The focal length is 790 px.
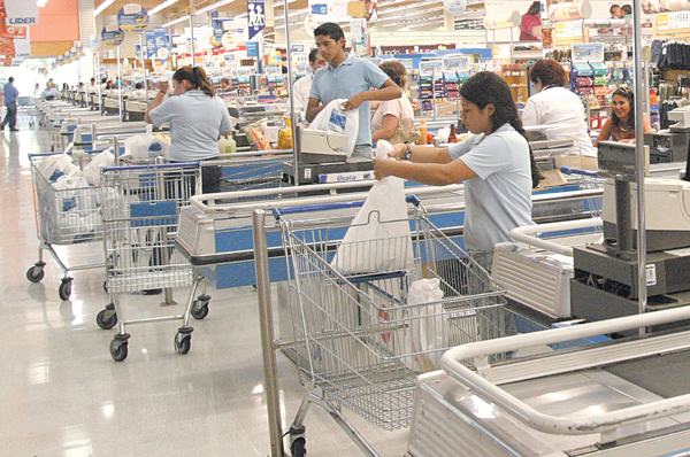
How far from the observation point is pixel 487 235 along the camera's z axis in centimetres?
299

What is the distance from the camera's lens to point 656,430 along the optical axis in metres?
1.38

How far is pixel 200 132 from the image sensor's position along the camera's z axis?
571cm

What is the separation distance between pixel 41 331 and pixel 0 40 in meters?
30.1

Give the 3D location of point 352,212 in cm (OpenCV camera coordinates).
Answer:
(3, -7, 356)

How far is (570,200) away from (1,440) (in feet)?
9.11

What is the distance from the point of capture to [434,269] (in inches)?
116

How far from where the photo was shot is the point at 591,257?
2.00m

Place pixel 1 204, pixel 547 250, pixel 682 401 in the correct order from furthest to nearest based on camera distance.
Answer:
1. pixel 1 204
2. pixel 547 250
3. pixel 682 401

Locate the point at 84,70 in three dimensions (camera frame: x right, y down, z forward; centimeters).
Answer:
(-912, -554, 2755)

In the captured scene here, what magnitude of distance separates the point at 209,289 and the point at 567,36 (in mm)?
8930

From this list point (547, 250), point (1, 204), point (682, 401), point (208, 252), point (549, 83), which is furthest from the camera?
point (1, 204)

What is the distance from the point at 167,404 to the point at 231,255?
2.91 feet

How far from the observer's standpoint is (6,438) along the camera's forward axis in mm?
3492

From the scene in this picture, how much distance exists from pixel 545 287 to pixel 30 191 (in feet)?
35.4

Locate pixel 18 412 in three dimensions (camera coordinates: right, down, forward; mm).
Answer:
(-1564, 886, 3773)

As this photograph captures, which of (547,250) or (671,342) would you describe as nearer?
(671,342)

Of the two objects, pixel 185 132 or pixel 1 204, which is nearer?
pixel 185 132

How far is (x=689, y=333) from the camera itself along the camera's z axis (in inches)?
70.8

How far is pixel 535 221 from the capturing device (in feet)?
12.1

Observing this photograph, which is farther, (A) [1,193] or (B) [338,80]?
(A) [1,193]

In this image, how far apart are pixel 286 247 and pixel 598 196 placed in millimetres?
1564

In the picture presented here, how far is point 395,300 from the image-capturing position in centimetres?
295
